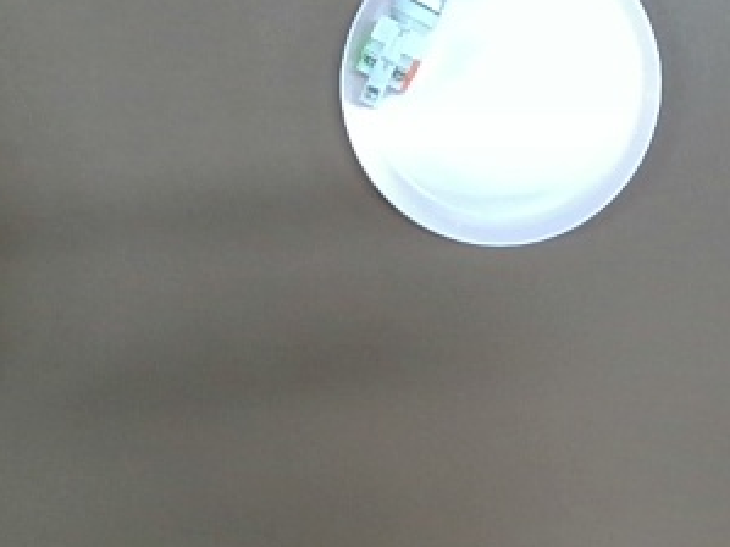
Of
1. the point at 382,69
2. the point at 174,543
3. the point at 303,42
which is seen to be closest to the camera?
the point at 382,69

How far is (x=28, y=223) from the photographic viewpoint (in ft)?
2.000

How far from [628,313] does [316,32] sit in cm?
25.4

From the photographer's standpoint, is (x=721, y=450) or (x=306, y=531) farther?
(x=306, y=531)

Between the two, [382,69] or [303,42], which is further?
[303,42]

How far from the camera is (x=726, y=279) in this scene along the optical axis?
55.9cm

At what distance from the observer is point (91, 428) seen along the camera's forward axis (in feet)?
2.076

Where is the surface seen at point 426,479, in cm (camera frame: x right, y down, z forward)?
(4.0, 13.2, 61.1)

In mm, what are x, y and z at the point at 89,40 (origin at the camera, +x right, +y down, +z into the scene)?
(-164, -140, 581)

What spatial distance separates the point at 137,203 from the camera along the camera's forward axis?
59.8cm

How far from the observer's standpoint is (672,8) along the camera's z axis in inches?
20.89

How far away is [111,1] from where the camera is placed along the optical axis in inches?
22.59

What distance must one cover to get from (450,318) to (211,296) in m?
0.150

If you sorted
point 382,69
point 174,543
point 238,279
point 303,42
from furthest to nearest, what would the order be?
point 174,543 > point 238,279 > point 303,42 > point 382,69

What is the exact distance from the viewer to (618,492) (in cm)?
59.6

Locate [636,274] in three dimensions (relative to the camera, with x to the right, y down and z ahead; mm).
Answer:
(166, 1, 566)

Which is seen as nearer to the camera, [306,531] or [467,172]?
[467,172]

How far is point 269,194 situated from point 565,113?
0.185 m

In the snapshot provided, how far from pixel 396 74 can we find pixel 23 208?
252 millimetres

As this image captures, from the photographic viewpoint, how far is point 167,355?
616 mm

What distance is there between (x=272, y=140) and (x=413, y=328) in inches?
5.67

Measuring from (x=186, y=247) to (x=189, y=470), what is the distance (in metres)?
0.147

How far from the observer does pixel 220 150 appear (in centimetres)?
58.4
